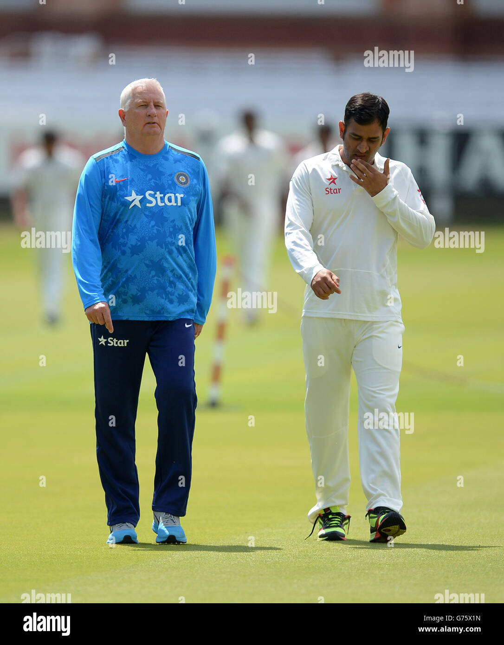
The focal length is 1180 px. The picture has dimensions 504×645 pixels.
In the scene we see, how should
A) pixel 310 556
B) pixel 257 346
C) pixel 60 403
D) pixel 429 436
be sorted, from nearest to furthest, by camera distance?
pixel 310 556 < pixel 429 436 < pixel 60 403 < pixel 257 346

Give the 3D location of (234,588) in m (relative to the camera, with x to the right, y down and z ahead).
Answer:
(-0.07, 1.13, 5.03)

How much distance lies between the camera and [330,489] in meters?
6.48

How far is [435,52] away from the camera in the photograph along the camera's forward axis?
4738cm

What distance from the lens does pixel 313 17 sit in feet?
165

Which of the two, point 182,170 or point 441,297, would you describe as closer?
point 182,170

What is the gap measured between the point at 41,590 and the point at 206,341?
11921mm

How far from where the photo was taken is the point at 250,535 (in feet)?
21.3

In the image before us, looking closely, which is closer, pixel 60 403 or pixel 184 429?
pixel 184 429

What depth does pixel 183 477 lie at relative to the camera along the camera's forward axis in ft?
20.3

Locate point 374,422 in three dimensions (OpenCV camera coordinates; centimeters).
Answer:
(64, 52, 622)

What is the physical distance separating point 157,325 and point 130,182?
0.76 m

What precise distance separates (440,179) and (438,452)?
21460mm

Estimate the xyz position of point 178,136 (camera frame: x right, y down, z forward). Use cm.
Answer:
(-194, -491, 3125)

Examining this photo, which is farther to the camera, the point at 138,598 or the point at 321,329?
the point at 321,329

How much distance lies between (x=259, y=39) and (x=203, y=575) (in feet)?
154

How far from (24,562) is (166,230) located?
1.82 m

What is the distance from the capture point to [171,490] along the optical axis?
6160 mm

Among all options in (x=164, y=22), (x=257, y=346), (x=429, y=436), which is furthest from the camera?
(x=164, y=22)

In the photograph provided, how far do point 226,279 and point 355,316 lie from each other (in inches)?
236

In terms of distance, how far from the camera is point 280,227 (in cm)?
3069

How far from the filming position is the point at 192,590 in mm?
4984

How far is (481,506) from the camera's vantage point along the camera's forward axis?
7.38m
